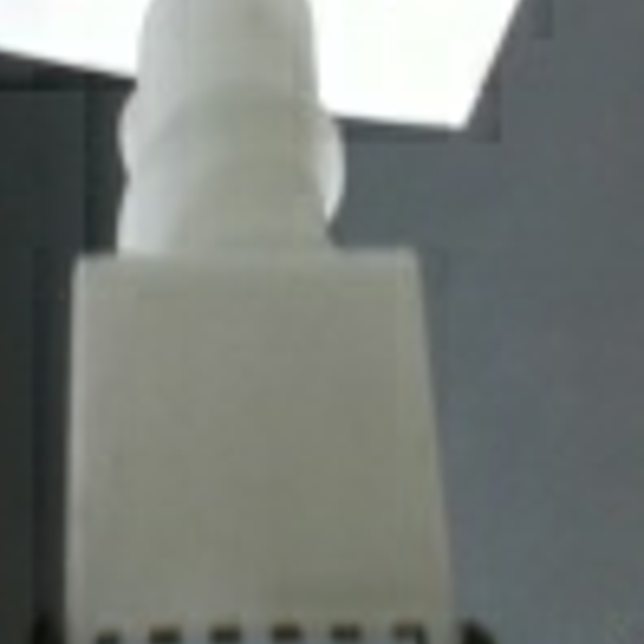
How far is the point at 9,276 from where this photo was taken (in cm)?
25.1

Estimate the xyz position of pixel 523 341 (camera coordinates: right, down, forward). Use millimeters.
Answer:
(53, 3, 280)

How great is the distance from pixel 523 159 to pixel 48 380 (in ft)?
0.427

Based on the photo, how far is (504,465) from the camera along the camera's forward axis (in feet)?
1.038

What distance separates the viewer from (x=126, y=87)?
21.7 centimetres

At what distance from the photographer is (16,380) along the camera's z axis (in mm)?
277

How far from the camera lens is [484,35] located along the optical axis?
0.168m

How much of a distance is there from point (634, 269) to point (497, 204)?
1.59 inches

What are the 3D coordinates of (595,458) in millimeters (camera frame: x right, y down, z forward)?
(79, 22, 316)

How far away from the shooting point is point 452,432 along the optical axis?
30.5 cm

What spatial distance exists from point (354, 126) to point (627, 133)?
61 mm

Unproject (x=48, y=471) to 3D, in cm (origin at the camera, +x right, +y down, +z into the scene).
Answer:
(-8.2, 2.6, 30.4)

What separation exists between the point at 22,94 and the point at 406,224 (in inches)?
3.65

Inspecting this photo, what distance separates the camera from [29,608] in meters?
0.355

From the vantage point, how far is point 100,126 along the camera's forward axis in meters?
0.223

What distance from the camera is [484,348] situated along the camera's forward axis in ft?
0.925

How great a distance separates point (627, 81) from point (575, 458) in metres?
0.101

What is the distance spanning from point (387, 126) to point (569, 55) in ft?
0.127
